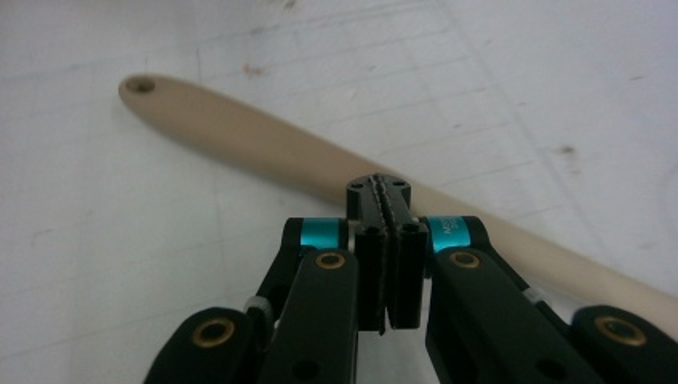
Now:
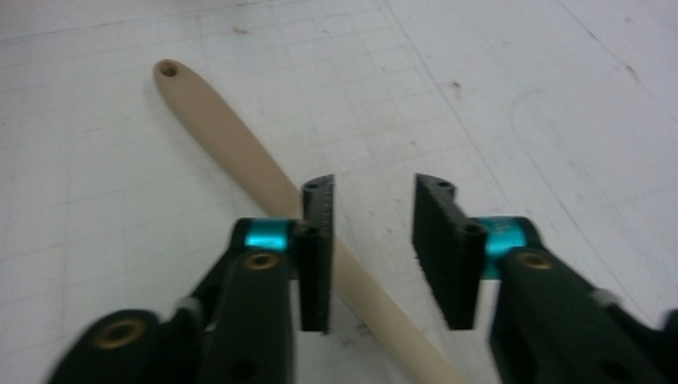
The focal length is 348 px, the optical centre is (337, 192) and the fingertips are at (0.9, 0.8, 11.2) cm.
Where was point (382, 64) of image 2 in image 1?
[456, 119]
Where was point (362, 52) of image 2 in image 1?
[424, 98]
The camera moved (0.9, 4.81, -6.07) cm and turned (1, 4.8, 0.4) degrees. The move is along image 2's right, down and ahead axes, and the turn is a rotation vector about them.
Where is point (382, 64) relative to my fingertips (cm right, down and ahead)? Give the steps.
In image 1: (456, 119)
Lens distortion: small
With the camera's turn undone = (456, 119) rotated by (-1, -4.8, -0.4) degrees = (423, 126)
Parallax in y = 126 - 64 = 62 px
Pixels from centre = 126 - 192 = -66 px
Depth = (focal length × move down - pixels from centre × move ahead) / parallax = (348 × 4.81 - (-66) × (-6.07)) / 62 = (1673.88 - 400.62) / 62 = 1273.26 / 62 = 20.5 cm
Right of the camera = (x - centre x) × depth / focal length = (382 - 337) × 20.5 / 348 = 2.7 cm
Down from the camera = (y - centre y) × depth / focal length = (64 - 192) × 20.5 / 348 = -7.5 cm
Offset = (right, down, depth) - fingertips = (2.7, -7.5, 20.5) - (0.9, 0.8, 11.2) = (1.8, -8.3, 9.3) cm
Between the fingers? no
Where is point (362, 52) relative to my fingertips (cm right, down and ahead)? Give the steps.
In image 1: (424, 98)
Lens distortion: small
With the camera's turn undone = (424, 98) rotated by (-1, -4.8, -0.4) degrees = (393, 106)
Parallax in y = 106 - 52 = 54 px
Pixels from centre = 106 - 192 = -86 px
Depth = (focal length × move down - pixels from centre × move ahead) / parallax = (348 × 4.81 - (-86) × (-6.07)) / 54 = (1673.88 - 522.02) / 54 = 1151.86 / 54 = 21.3 cm
Right of the camera = (x - centre x) × depth / focal length = (362 - 337) × 21.3 / 348 = 1.5 cm
Down from the camera = (y - centre y) × depth / focal length = (52 - 192) × 21.3 / 348 = -8.6 cm
Offset = (right, down, depth) - fingertips = (1.5, -8.6, 21.3) - (0.9, 0.8, 11.2) = (0.6, -9.4, 10.1) cm
Between the fingers? no
